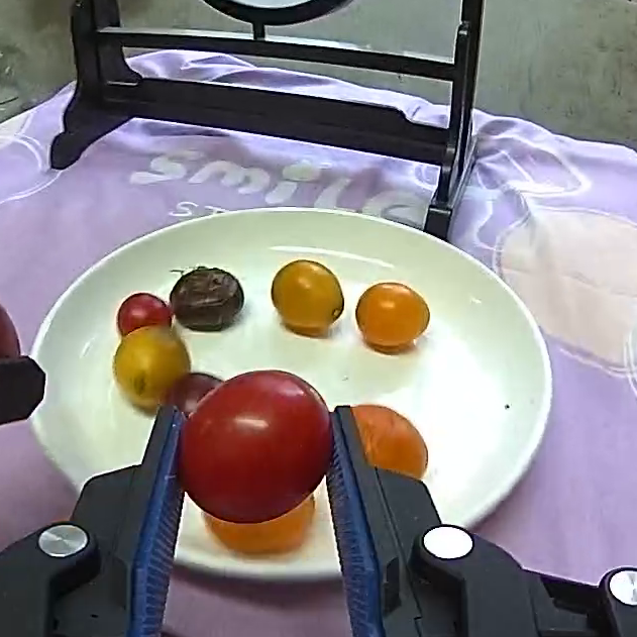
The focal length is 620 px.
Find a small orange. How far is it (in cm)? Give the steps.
Location: (391, 315)
Endpoints: (355, 316), (429, 316)
Span in pixels = 429 - 355 = 74 px
Real span ≈ 3.9 cm
Depth = focal length * real span / span in pixels = 620 * 3.9 / 74 = 32.7 cm
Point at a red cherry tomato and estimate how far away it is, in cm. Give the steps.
Location: (255, 447)
Endpoints: (180, 447), (330, 447)
Span in pixels = 330 - 180 = 150 px
Real span ≈ 2.7 cm
Depth = focal length * real span / span in pixels = 620 * 2.7 / 150 = 11.2 cm
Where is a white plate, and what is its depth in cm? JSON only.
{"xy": [474, 384], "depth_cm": 30.2}
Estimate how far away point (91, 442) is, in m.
0.28
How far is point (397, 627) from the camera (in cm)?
6.2
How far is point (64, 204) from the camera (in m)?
0.47
